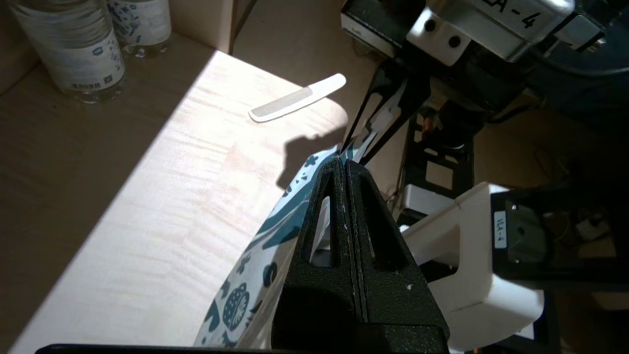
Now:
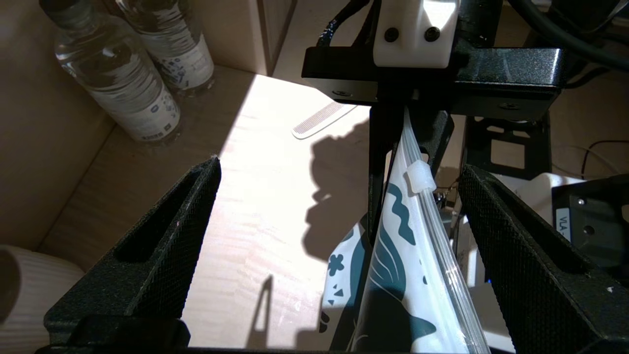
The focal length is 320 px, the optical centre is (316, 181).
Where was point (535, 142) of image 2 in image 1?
[461, 168]
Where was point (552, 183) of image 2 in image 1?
[491, 189]
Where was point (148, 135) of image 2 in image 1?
[80, 84]
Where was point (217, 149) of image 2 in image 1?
[164, 117]
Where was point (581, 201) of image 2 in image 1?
[513, 207]
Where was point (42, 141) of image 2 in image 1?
out of view
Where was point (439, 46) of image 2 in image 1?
moved
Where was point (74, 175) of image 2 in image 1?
out of view
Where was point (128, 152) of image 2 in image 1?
[49, 101]
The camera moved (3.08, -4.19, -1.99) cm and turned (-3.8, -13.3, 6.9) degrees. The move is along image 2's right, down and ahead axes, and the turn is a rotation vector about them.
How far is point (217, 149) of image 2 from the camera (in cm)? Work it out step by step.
Match in image 1: (164, 117)
Lens distortion: small
With the camera's turn undone = (164, 117) rotated by (3.8, 13.3, -6.9) degrees = (239, 114)
Disparity in y = 114 − 149 = -35 px
Pixels from centre = 114 − 181 = -67 px
Depth = (focal length × move down − pixels from centre × move ahead) ÷ disparity = (320 × (-4.19) − (-67) × (-1.99)) ÷ (-35) = (-1340.8 − 133.33) ÷ (-35) = -1474.13 ÷ (-35) = 42.1 cm
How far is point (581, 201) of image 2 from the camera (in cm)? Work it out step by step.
Match in image 1: (513, 207)
Lens distortion: small
With the camera's turn undone = (513, 207) rotated by (3.8, 13.3, -6.9) degrees = (636, 155)
Disparity in x = 636 − 581 = 55 px
Pixels from centre = 636 − 316 = 320 px
Depth = (focal length × move right − pixels from centre × move ahead) ÷ disparity = (320 × 3.08 − 320 × (-1.99)) ÷ 55 = (985.6 − (-636.8)) ÷ 55 = 1622.4 ÷ 55 = 29.5 cm
